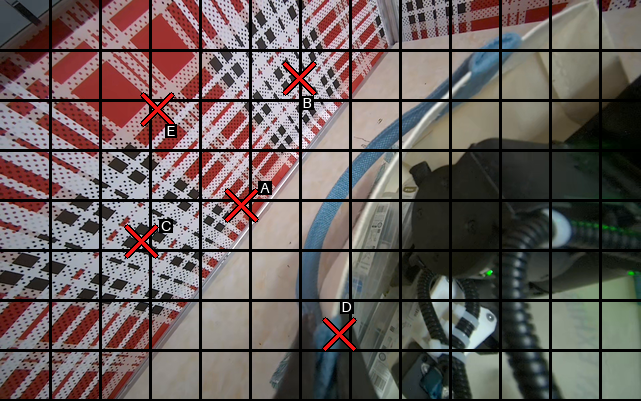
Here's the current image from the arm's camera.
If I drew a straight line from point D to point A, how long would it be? 22.8 in.
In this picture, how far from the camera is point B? 23.9 in.
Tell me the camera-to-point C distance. 18.7 in.
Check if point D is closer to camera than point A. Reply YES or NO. YES.
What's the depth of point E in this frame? 16.8 in.
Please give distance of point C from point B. 20.5 in.
